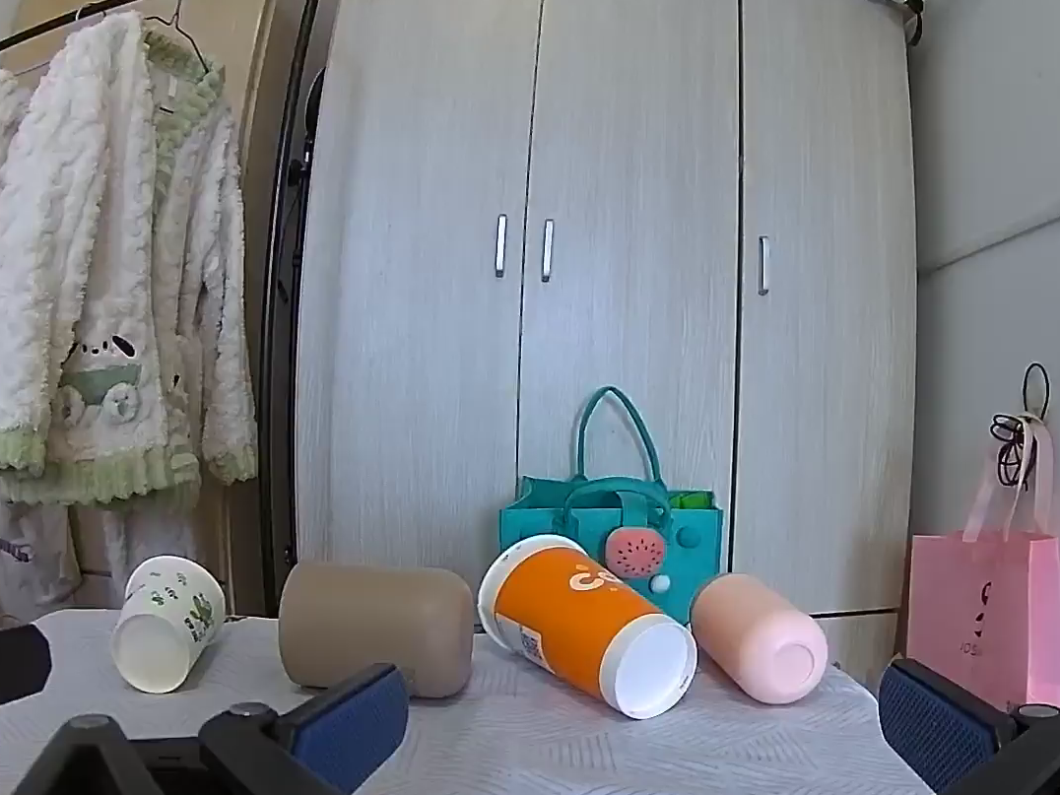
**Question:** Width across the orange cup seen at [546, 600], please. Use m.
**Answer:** 0.068

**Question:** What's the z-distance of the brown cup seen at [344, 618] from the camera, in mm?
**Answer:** 379

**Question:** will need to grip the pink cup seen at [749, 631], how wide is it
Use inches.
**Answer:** 2.2

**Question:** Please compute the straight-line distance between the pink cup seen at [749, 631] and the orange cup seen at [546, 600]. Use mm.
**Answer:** 122

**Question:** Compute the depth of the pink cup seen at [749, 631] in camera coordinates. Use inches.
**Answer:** 16.7

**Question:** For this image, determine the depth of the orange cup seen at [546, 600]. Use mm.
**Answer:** 436

